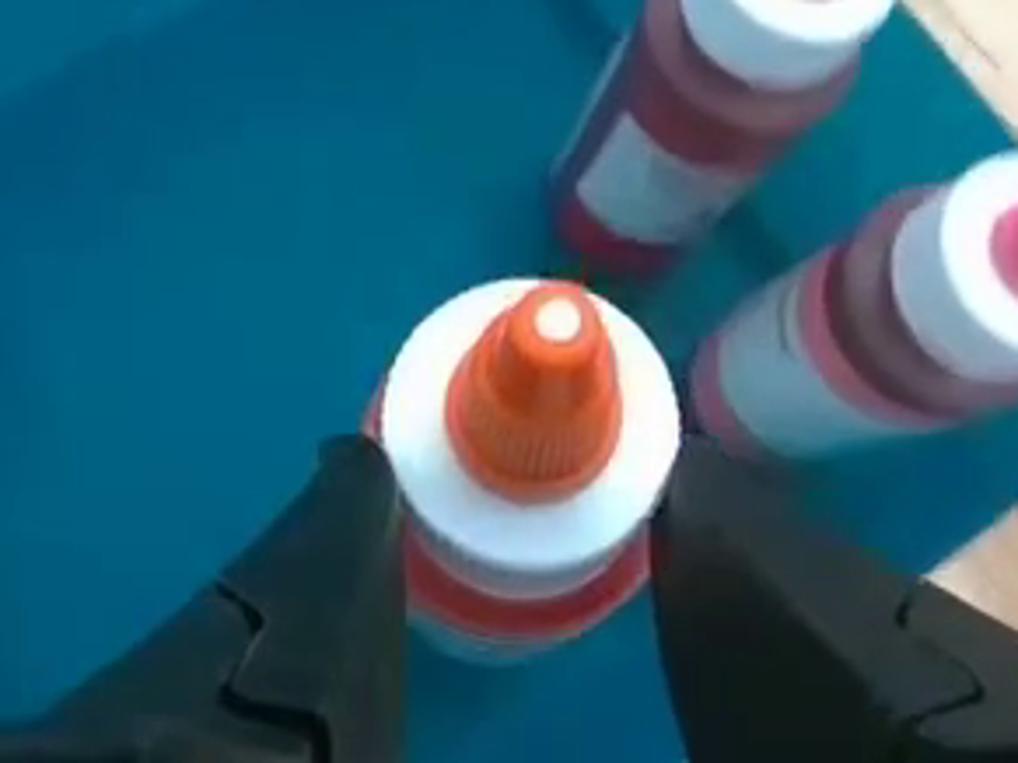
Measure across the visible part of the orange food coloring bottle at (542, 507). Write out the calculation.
Real span ≈ 3.4 cm
Edges: (491, 286), (572, 633)
Span in the image = √((572 - 491)² + (633 - 286)²) = 356 px
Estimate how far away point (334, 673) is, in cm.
6.4
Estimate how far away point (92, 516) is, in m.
0.224
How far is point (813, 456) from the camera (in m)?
0.203
